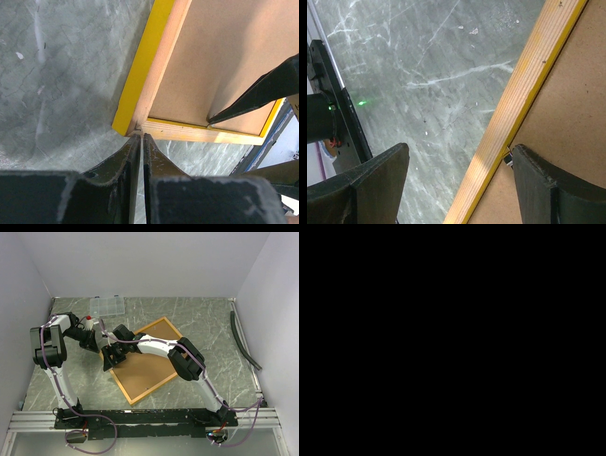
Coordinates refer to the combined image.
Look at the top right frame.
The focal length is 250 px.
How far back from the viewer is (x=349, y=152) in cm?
33.1

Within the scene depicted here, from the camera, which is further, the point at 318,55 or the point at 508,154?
the point at 318,55

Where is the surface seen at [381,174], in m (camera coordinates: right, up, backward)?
(-0.031, -0.026, -0.105)

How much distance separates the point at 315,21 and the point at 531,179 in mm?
369

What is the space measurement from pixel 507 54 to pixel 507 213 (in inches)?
4.18

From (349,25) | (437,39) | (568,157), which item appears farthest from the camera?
(349,25)

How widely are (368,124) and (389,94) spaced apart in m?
0.067

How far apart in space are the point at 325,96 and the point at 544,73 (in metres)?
0.294

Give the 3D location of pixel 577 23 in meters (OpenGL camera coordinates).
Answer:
(0.058, 0.042, -0.117)

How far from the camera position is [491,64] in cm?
16.7

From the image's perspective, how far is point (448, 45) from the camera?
19.1 centimetres

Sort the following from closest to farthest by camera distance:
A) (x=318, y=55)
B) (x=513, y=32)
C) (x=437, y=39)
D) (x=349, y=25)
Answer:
1. (x=513, y=32)
2. (x=437, y=39)
3. (x=349, y=25)
4. (x=318, y=55)

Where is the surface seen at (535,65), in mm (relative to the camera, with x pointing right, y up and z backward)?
(41, 24, -126)

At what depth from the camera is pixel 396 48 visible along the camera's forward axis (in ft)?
0.779

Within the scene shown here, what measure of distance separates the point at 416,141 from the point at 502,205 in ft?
0.355

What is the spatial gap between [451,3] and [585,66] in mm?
108

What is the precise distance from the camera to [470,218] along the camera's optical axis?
0.193 m

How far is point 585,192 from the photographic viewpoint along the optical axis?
72 mm

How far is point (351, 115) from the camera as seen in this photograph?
1.074ft

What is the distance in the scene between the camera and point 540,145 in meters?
0.142

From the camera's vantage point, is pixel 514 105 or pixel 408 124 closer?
pixel 514 105

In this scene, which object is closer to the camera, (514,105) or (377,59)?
(514,105)

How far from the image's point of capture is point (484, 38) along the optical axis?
16.8 centimetres
